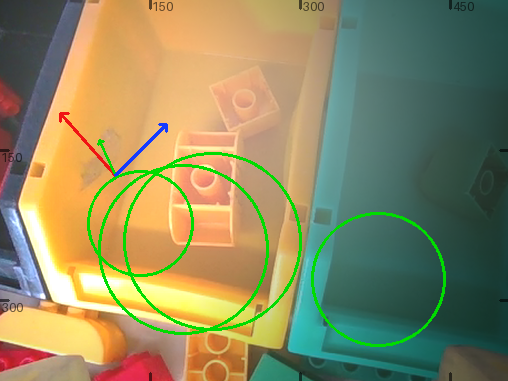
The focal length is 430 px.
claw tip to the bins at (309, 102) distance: 124 mm
